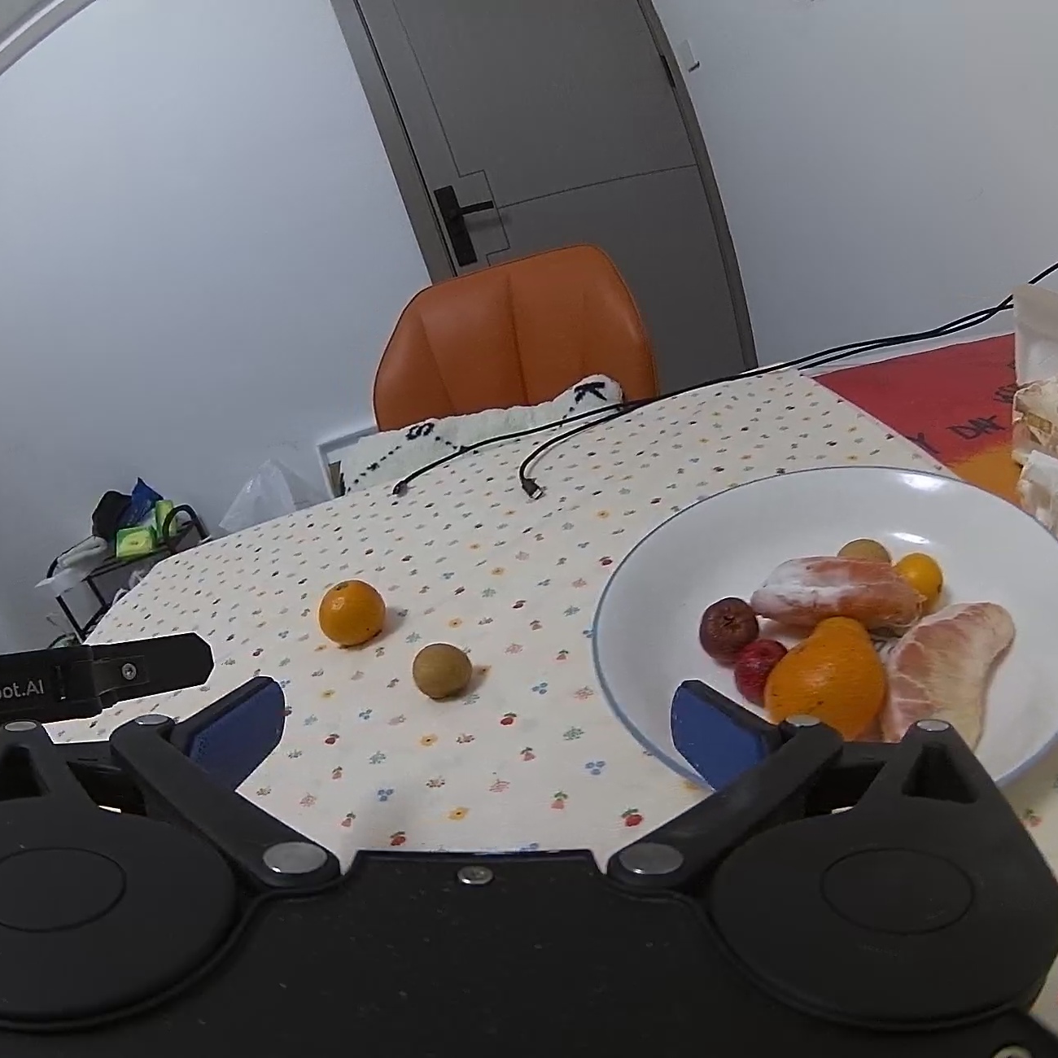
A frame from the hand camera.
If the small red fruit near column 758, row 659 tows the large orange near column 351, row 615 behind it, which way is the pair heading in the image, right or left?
Right

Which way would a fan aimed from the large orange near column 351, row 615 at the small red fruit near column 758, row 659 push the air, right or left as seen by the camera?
Right

